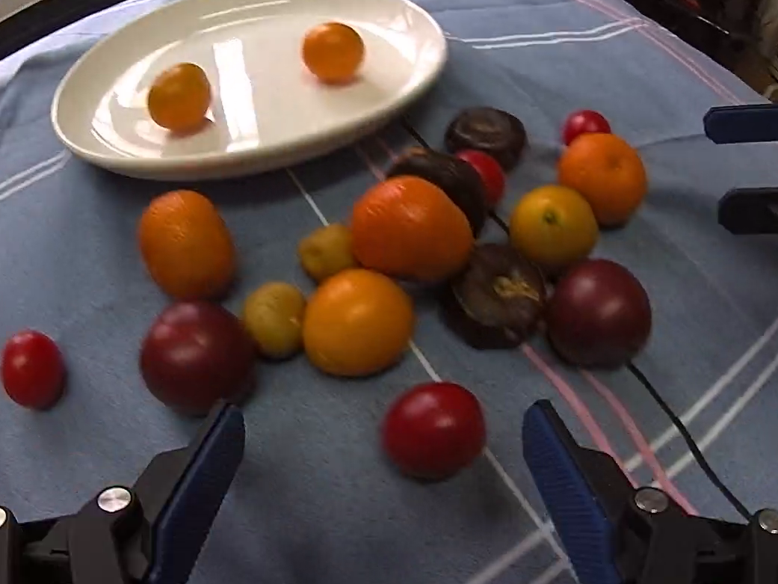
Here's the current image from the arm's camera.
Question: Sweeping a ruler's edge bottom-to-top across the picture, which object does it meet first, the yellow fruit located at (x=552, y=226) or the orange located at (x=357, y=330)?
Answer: The orange.

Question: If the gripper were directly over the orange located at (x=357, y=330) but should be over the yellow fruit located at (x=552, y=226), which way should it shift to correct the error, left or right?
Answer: Right.

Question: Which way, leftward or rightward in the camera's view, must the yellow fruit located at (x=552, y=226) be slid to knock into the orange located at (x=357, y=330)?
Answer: Leftward.

